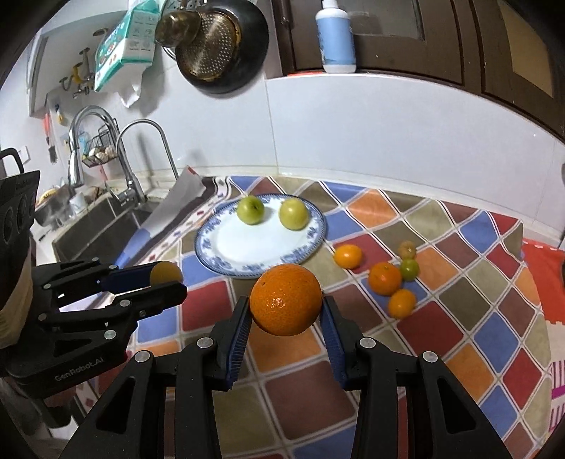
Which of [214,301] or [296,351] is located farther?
[214,301]

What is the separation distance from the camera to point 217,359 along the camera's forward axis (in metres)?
0.073

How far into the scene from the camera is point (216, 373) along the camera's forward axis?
0.217 ft

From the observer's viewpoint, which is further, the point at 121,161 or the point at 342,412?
the point at 121,161

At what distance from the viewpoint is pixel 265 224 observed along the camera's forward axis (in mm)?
381

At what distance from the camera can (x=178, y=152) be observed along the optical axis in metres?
0.524

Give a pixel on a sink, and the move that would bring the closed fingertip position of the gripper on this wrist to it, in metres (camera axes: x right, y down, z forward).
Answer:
[102, 230], offset (-0.604, -0.078, 0.401)

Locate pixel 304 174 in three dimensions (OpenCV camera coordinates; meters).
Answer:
(0.038, -0.137, 0.427)

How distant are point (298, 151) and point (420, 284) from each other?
318 millimetres

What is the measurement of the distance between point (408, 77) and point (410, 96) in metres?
0.071

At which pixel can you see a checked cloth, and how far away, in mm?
(459,318), 193 mm

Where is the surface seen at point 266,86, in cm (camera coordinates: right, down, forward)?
(-3.6, -29.1, 33.0)

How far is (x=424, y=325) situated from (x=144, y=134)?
0.832m

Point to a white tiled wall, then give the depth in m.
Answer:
(353, 141), 0.341 m

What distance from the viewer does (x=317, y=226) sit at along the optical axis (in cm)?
34.5

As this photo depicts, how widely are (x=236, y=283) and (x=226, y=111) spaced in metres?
0.358

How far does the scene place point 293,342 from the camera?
0.213 metres

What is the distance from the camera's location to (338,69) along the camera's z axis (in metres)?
0.271

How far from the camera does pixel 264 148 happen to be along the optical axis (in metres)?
0.424

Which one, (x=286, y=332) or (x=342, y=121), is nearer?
(x=286, y=332)
